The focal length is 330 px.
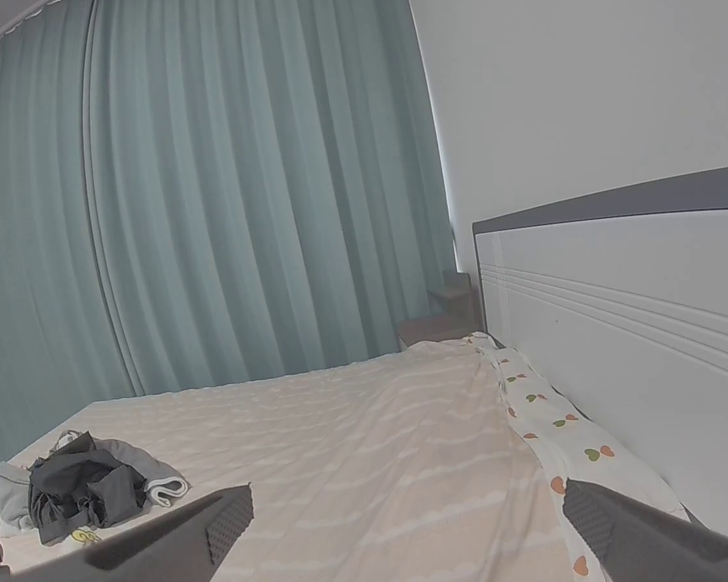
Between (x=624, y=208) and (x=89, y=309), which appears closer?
(x=624, y=208)

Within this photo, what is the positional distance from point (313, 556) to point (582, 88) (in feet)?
2.795

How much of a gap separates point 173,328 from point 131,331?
0.772 ft

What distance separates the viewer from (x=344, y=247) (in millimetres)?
1564

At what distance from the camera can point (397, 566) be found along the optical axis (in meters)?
0.326

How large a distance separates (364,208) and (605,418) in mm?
1332

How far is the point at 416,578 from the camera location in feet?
0.999

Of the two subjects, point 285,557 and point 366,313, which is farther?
point 366,313

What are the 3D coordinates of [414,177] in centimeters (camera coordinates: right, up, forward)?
(23.9, 55.3, 158.4)

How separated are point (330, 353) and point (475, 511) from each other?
1324 mm

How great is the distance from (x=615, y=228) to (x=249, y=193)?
4.808 ft

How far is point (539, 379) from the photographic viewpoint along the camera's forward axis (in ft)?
2.202

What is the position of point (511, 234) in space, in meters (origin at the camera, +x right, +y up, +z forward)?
(0.403, 0.161, 0.866)

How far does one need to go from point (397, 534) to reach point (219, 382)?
1.470 m

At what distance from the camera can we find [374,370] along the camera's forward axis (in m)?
1.151

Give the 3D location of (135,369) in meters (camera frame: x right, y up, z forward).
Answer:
(-1.200, -0.381, 1.542)

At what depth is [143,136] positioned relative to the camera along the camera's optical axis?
4.709 feet

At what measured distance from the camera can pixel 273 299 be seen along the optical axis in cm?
158.4

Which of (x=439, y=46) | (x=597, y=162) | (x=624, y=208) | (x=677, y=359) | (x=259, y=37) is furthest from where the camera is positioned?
(x=259, y=37)

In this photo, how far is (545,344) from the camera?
2.382ft

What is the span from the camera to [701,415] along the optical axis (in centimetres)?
26.3

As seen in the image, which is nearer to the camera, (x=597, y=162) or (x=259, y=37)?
(x=597, y=162)

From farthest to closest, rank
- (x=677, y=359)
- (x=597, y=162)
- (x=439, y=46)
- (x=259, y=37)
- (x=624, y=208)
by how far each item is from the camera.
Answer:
1. (x=259, y=37)
2. (x=439, y=46)
3. (x=597, y=162)
4. (x=624, y=208)
5. (x=677, y=359)
